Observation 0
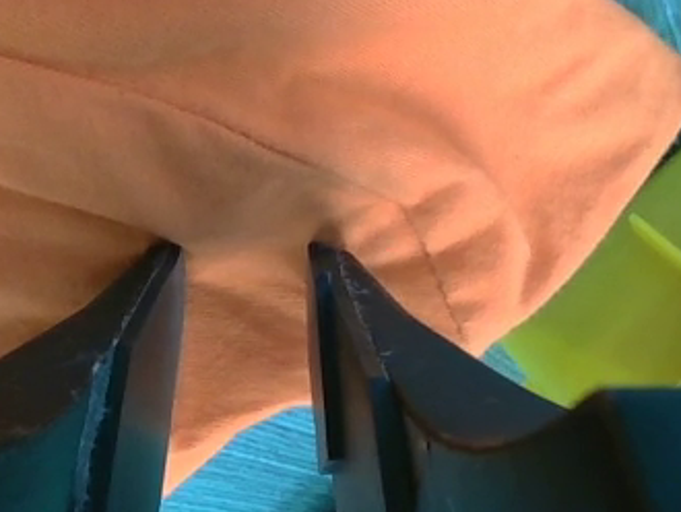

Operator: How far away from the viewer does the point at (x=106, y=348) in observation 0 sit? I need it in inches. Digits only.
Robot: 3.7
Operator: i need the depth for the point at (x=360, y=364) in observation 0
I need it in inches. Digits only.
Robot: 3.6
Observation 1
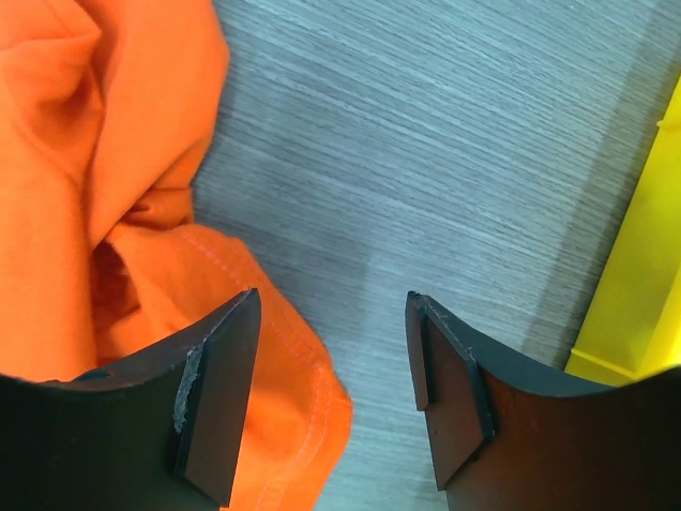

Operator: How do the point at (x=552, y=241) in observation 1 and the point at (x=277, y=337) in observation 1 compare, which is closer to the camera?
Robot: point at (x=277, y=337) in observation 1
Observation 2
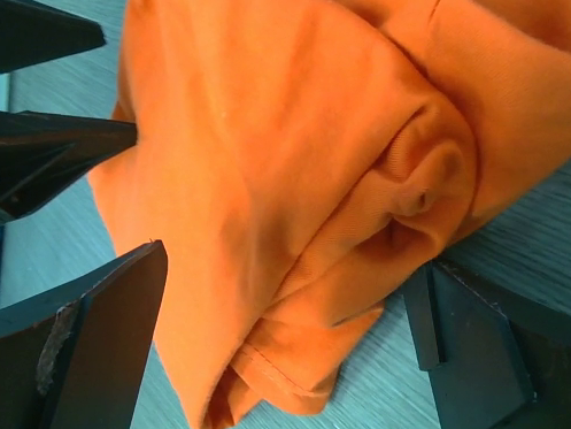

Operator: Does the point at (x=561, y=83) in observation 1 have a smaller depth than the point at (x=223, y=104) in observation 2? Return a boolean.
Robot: false
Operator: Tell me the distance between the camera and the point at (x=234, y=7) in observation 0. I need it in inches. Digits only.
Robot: 4.6
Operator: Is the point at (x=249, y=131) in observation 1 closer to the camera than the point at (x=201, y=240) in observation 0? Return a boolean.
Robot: false
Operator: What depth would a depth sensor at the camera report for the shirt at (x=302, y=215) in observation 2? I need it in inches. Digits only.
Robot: 5.1
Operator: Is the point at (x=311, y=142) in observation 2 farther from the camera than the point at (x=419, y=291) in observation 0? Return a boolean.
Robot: false
